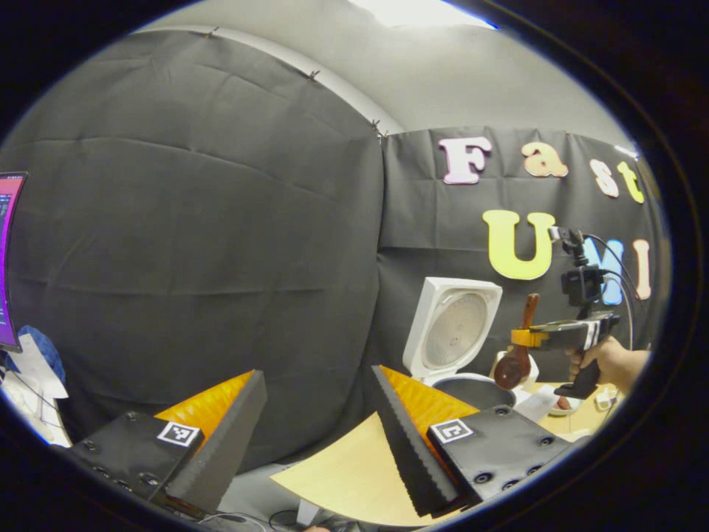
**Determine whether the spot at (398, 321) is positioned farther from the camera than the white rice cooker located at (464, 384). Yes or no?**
Yes

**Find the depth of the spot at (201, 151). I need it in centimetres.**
Approx. 46.1 centimetres

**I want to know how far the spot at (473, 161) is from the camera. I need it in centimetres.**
Approx. 103.9 centimetres

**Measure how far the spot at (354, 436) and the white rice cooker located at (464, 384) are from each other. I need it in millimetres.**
Approx. 305 millimetres

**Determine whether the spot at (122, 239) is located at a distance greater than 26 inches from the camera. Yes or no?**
No

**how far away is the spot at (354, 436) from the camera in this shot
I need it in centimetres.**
Approx. 41.6 centimetres

